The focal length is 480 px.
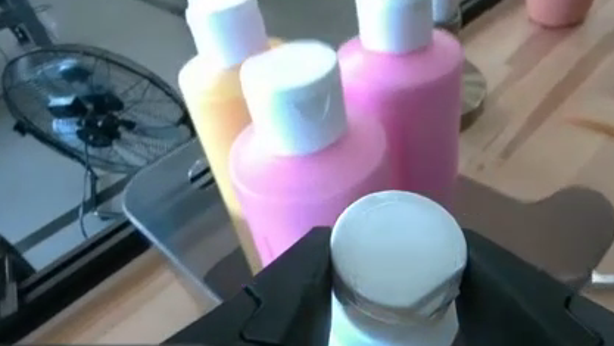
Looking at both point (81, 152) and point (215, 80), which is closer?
point (215, 80)

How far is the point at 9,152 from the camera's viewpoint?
2.142m

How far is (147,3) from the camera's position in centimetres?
329.1

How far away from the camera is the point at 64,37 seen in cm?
305.4

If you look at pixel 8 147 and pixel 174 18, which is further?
pixel 174 18

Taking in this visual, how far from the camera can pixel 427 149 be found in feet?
0.594

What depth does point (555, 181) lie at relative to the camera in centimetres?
29.9

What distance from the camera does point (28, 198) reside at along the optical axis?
6.113 ft

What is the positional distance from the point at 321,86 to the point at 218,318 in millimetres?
74

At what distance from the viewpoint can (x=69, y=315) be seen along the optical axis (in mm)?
294

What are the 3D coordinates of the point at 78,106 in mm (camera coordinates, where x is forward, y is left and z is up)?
(1420, 647, 189)

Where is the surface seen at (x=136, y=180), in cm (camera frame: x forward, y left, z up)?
(24.5, 8.4, -0.4)

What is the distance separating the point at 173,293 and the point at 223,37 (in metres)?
0.177

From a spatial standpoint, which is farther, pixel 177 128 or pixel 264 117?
pixel 177 128

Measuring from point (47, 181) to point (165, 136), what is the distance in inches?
27.13

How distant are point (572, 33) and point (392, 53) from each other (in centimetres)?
36.6

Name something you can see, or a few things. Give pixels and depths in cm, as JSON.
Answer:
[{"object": "grey tray", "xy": [171, 208], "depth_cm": 24.4}, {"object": "small white-capped bottle", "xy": [395, 253], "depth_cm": 9.1}, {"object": "yellow bottle", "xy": [215, 55], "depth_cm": 17.8}, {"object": "pink bottles", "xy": [377, 99], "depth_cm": 16.8}]

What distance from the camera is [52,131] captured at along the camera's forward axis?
1526 millimetres
